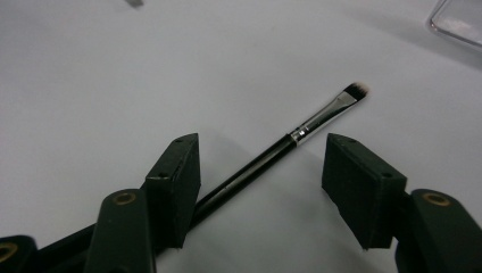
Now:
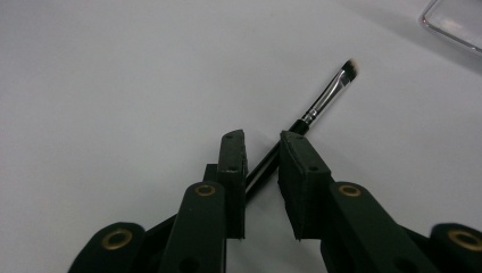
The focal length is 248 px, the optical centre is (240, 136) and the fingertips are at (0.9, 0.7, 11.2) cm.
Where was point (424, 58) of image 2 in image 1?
[435, 63]
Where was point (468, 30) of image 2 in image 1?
[478, 30]
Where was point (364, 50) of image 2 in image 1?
[371, 60]
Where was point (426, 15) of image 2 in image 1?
[434, 18]
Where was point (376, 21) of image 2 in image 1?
[381, 28]
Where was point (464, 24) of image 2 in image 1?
[473, 24]
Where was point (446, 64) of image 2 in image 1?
[459, 68]
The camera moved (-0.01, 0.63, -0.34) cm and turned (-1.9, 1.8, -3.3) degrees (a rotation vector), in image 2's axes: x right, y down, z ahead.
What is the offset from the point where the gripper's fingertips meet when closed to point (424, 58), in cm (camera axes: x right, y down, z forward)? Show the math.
Same point in image 1: (435, 63)
Lens distortion: small
Without the rotation = (435, 63) rotated by (1.9, -1.8, 3.3) degrees = (428, 67)
Shift in y = 67 − 58 = 9 px, too small to triangulate
Estimated depth ≈ 14.5 cm
Right of the camera = (x − centre x) × depth ÷ focal length = (424 − 240) × 14.5 ÷ 248 = 10.8 cm
Down from the camera = (y − centre y) × depth ÷ focal length = (58 − 136) × 14.5 ÷ 248 = -4.6 cm
Offset = (right, down, depth) − fingertips = (10.8, -4.6, 14.5) − (0.9, 0.7, 11.2) = (9.9, -5.3, 3.3) cm
If I closed now, would that point be between the fingertips? no
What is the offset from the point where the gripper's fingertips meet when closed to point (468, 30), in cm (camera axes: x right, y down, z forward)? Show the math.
Same point in image 1: (478, 30)
Lens distortion: small
Without the rotation = (478, 30) rotated by (1.9, -1.8, 3.3) degrees = (472, 37)
Shift in y = 37 − 30 = 7 px, too small to triangulate
Estimated depth ≈ 14.6 cm
Right of the camera ≈ 13.6 cm
Down from the camera ≈ -6.3 cm
Offset = (right, down, depth) − fingertips = (13.6, -6.3, 14.6) − (0.9, 0.7, 11.2) = (12.7, -7.0, 3.4) cm
If I closed now, would that point be between the fingertips? no
